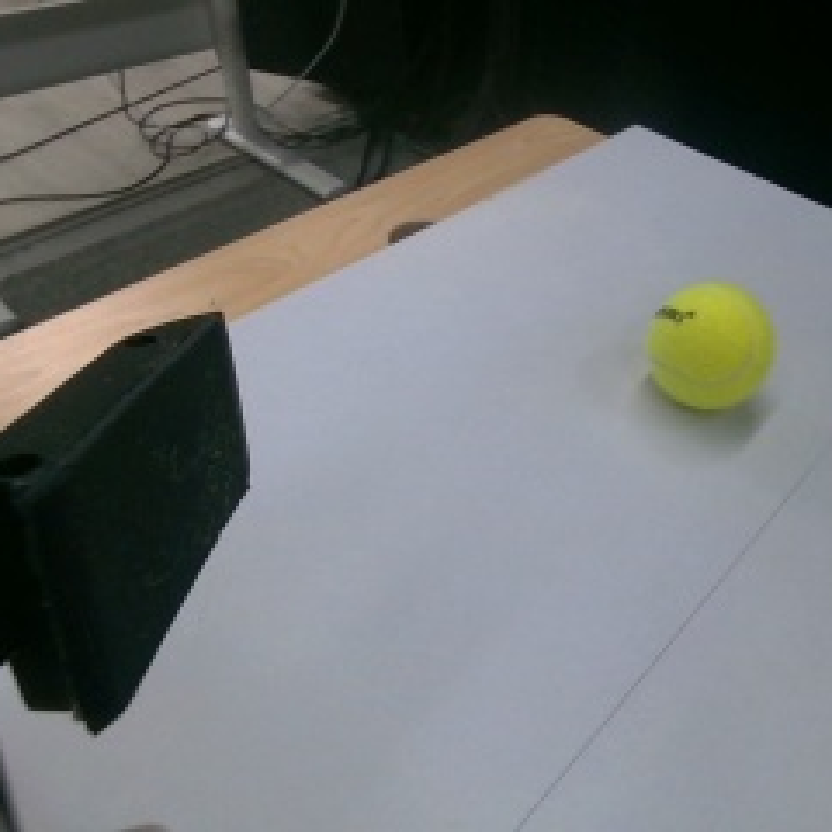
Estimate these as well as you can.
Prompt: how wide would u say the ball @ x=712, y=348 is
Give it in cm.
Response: 6.5

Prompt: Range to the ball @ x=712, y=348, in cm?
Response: 37.5

